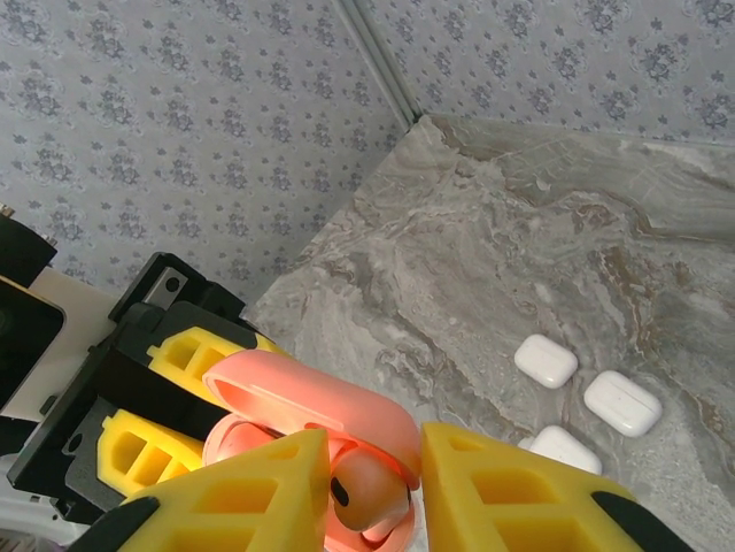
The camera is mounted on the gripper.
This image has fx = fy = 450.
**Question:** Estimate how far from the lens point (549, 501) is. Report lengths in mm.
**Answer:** 65

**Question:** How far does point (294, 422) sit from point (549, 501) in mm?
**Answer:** 60

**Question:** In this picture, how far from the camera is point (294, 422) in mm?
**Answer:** 106

